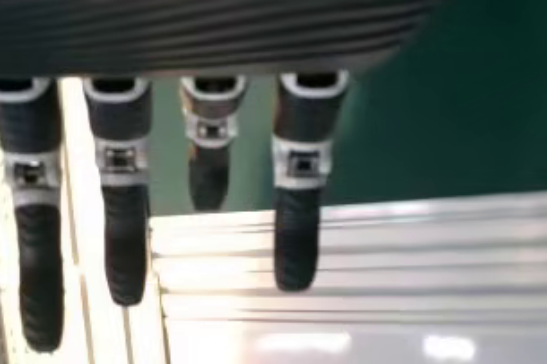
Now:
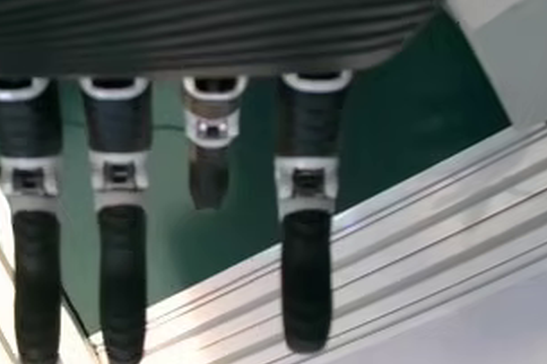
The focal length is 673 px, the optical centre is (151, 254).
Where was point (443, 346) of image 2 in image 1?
[473, 362]
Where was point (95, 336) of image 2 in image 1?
[155, 219]
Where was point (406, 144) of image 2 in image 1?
[520, 159]
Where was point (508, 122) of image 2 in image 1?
out of view
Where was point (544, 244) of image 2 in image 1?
out of view
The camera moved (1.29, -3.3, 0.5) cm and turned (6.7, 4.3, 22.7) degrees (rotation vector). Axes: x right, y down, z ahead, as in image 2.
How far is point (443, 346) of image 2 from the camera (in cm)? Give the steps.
Same point in image 1: (473, 362)
Lens distortion: too large to triangulate
Depth by eye ≈ 60.5 cm
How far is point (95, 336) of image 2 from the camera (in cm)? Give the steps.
Same point in image 1: (155, 219)
Lens distortion: small
Without the rotation = (155, 219) rotated by (-6.7, -4.3, -22.7) degrees = (107, 307)
Shift in y = 307 - 336 = -29 px
Pixels from centre = 307 - 254 = 53 px
Depth = (focal length * move down - pixels from centre * move ahead) / shift = (673 * (-3.3) - 53 * 0.5) / (-29) = (-2220.9 - 26.5) / (-29) = -2247.4 / (-29) = 77.5 cm
